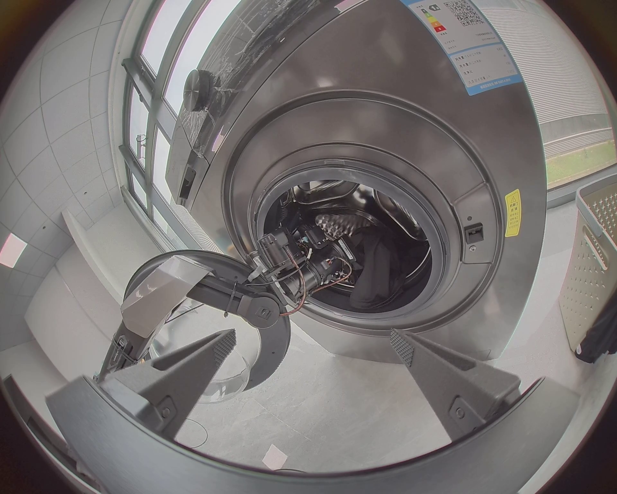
Who is nearer to the camera, the surface at <374, 128> or the surface at <374, 327>?
the surface at <374, 128>
camera to the surface at <180, 120> distance pls
approximately 19.2cm
Let me know the depth of the surface at <252, 207>.
approximately 26.5cm
I want to know how far the surface at <411, 121> is from the camera.
approximately 10.7cm
For this image, determine the depth of the surface at <263, 104>.
approximately 14.1cm
How far away from the viewer does the surface at <444, 175> sit?
approximately 12.4cm
Could you work out the distance between the surface at <444, 175> and the surface at <180, 120>?
approximately 37.7cm
Could you tell me how far apart the surface at <263, 104> and the surface at <374, 327> really are?
approximately 43.7cm
